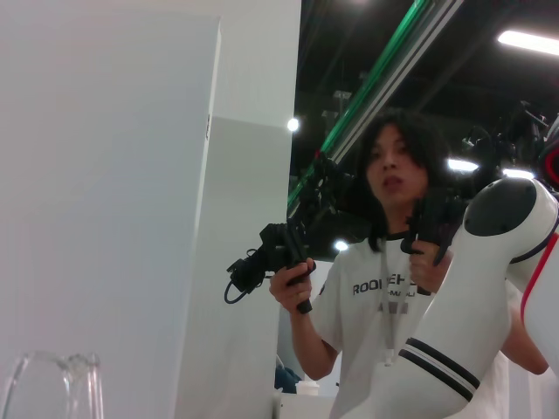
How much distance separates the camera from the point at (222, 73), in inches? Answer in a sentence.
The point at (222, 73) sits 83.8 in from the camera.
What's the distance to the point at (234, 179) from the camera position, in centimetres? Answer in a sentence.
The distance between the lens and the point at (234, 179) is 200.8 cm.
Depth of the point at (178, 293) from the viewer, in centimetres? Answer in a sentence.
The range from the camera to the point at (178, 293) is 80.7 cm.
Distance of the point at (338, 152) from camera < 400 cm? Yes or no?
No
